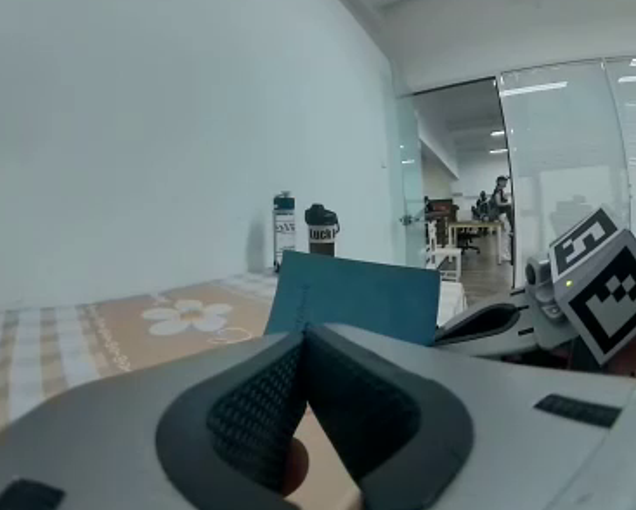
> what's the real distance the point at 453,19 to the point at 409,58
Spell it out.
Sixty-nine centimetres.
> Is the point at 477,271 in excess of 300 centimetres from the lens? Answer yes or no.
Yes.
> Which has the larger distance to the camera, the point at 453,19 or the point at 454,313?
The point at 453,19.
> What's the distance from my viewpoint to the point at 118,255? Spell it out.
Fifty-two centimetres.
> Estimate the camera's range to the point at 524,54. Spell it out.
One hundred seventy-nine centimetres.
